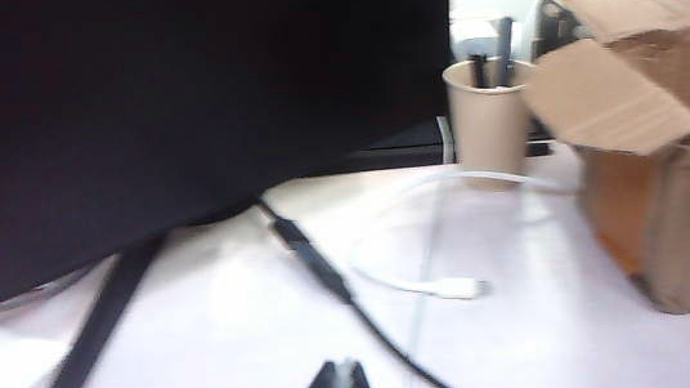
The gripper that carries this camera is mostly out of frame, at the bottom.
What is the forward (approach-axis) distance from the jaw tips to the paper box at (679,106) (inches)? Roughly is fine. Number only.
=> 7
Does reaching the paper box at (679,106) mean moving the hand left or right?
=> right
